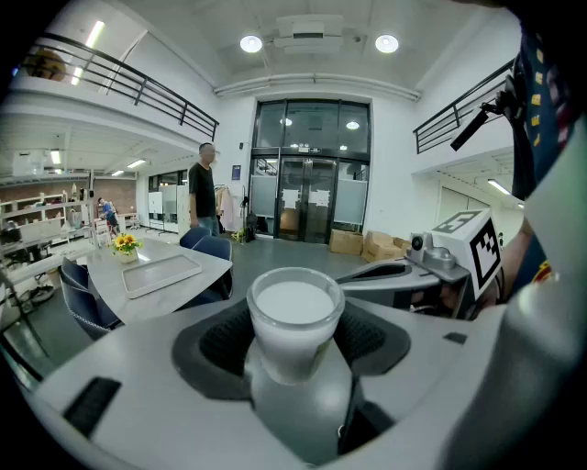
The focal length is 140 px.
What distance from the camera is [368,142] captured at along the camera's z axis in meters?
3.390

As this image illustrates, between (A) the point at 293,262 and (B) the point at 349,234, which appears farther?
(B) the point at 349,234

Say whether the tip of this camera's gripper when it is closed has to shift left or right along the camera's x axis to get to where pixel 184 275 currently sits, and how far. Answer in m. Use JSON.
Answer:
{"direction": "left", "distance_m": 0.528}

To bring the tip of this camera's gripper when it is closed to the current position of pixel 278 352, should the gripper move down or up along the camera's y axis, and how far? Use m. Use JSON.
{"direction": "down", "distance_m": 0.039}

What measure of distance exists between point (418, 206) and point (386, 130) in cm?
230.6

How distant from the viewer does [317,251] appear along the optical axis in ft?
11.291

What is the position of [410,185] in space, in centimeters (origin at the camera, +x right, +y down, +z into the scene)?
(324.0, -127.6, 307.6)

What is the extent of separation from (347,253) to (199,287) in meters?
3.448

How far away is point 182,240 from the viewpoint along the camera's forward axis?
4.037 ft

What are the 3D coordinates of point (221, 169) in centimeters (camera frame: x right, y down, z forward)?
(-225.8, -195.4, 383.4)

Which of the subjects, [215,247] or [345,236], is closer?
[215,247]

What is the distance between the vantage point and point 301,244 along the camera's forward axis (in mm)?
3863

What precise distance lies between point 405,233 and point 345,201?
1.994 metres

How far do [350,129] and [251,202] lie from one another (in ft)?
12.340

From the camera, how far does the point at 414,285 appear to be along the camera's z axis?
0.090 meters

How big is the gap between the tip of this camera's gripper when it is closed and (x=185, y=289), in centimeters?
63.0

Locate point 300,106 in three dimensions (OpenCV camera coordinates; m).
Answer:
(0.207, -3.922, 3.474)

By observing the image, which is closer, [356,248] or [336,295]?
[336,295]

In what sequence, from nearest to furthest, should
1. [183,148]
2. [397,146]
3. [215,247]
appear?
[215,247] < [183,148] < [397,146]

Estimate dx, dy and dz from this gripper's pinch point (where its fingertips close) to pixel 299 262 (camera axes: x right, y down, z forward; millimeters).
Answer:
(107, 563, 2655)

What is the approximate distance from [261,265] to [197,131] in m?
4.098

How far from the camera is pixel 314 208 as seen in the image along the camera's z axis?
12.987 ft

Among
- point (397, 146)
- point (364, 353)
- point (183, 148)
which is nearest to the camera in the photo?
point (364, 353)

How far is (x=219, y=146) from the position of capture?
146.12 inches

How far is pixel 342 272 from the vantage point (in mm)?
2460

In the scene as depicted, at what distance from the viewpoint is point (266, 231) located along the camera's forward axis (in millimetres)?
4279

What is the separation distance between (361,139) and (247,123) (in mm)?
3499
